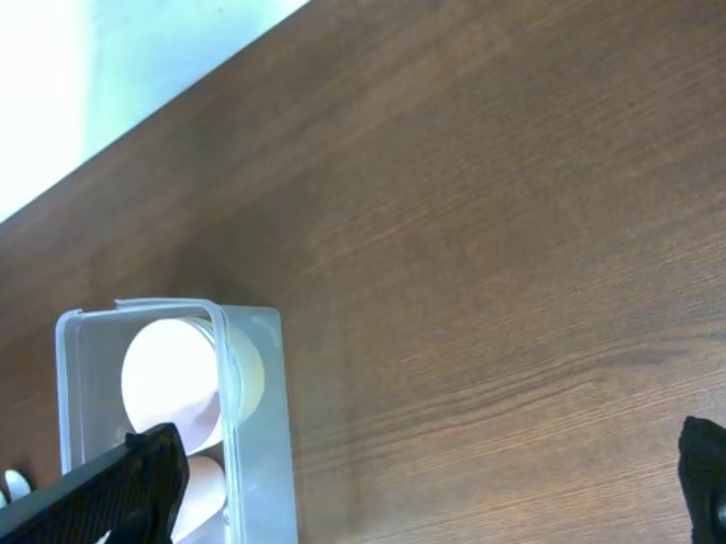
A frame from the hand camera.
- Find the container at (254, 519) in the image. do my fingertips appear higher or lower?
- In the image, the fingertips appear higher than the container at (254, 519).
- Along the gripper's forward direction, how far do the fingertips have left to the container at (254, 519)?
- 212 mm forward.
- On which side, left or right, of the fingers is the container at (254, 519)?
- Left, I think.
